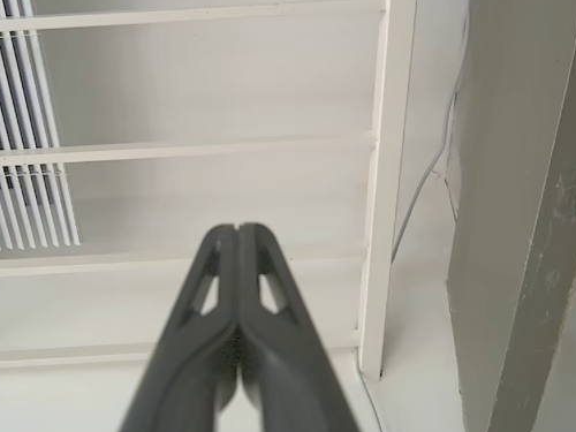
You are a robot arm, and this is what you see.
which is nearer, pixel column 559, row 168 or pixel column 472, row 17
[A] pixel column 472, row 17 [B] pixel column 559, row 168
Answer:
B
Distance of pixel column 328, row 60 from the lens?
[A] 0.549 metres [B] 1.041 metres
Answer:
B
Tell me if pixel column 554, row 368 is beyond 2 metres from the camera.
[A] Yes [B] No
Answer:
B
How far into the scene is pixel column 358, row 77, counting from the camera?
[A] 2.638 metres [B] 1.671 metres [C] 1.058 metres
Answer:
C
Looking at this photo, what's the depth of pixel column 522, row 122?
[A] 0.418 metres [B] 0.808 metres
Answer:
B
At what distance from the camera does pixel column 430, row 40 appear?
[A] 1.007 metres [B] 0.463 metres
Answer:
A
